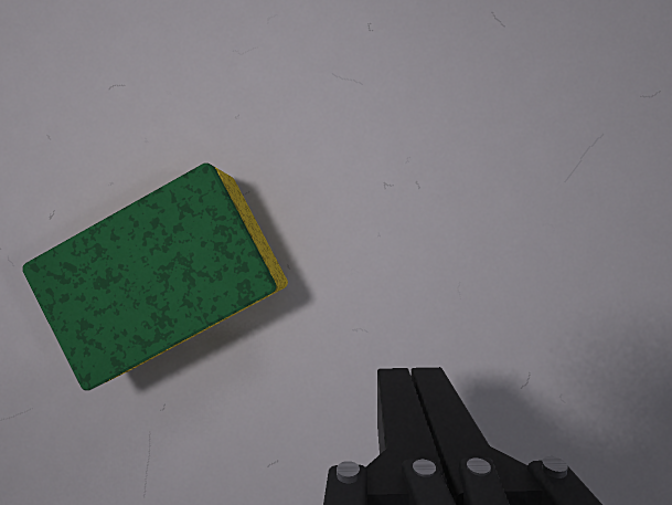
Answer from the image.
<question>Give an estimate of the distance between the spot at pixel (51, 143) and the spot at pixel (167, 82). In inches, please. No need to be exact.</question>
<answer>~3 in</answer>
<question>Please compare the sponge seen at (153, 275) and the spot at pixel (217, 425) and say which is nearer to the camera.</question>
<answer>The sponge seen at (153, 275)</answer>
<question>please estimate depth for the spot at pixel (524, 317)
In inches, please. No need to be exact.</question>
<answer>~9 in</answer>
